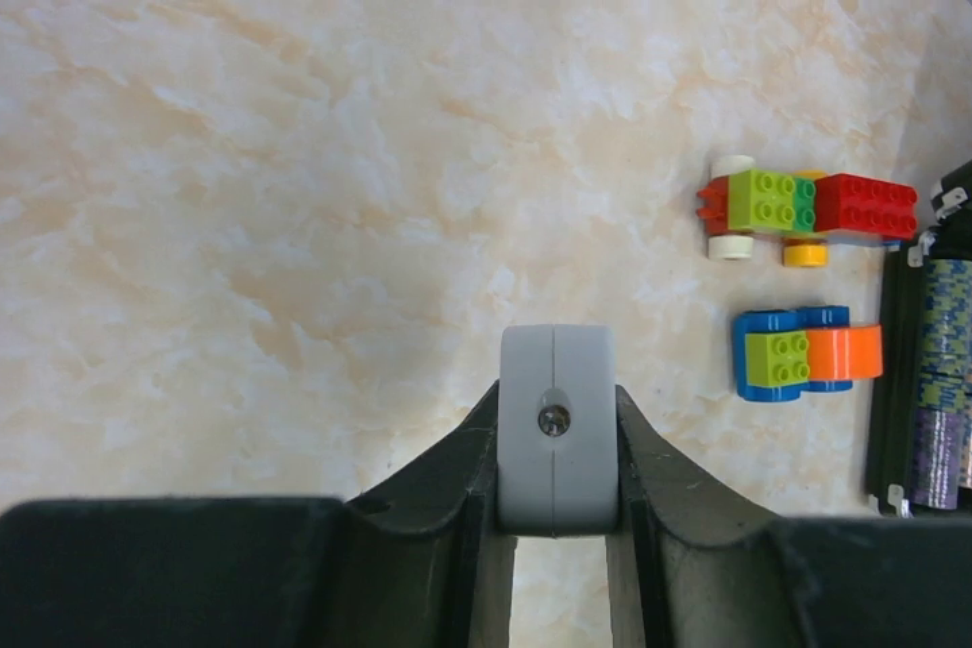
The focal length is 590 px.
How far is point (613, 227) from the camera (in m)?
0.340
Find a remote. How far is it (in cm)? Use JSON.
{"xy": [555, 471], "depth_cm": 9.0}
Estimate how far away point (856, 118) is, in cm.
42.6
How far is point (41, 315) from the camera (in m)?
0.230
